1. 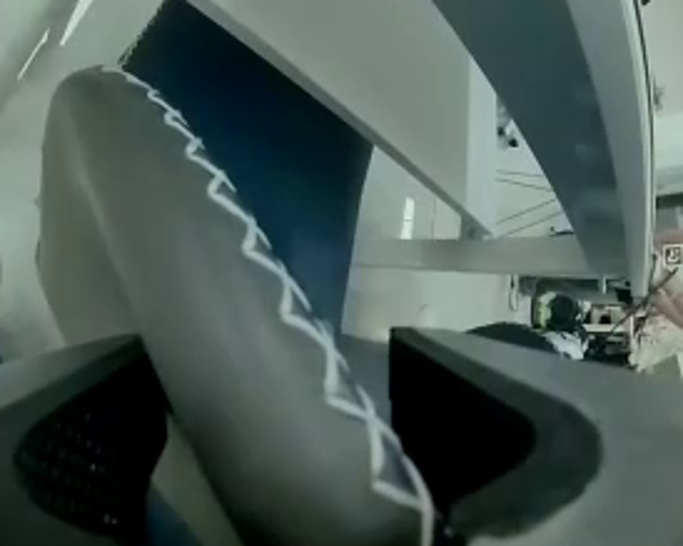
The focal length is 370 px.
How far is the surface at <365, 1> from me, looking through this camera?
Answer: I'd say 30.1cm.
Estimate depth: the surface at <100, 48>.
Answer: Around 56.2cm.
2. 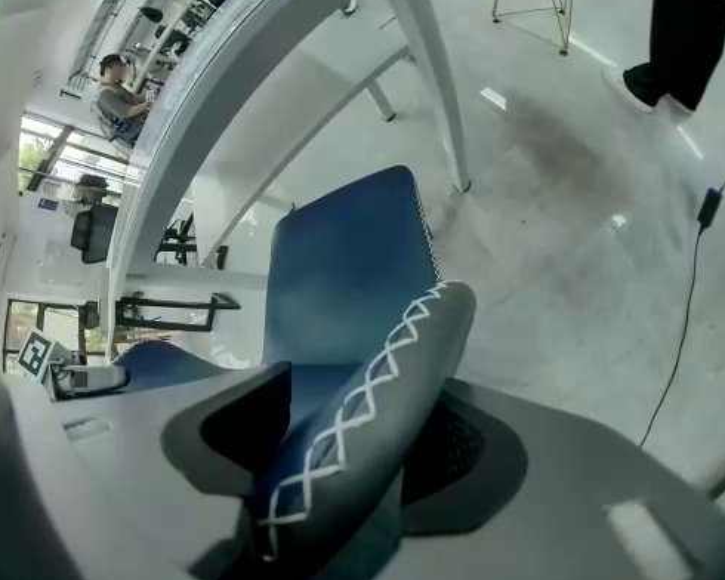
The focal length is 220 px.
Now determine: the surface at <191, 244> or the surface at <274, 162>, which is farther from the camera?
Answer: The surface at <191, 244> sits farther back.
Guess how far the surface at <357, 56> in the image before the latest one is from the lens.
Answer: Its depth is about 29.6cm.
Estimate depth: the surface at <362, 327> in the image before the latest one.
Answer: 128.1cm, roughly.
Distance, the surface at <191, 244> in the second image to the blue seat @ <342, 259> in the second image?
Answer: The distance is about 136.5cm.
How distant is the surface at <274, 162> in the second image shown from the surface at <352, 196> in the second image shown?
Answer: Around 16.7cm, point to point.
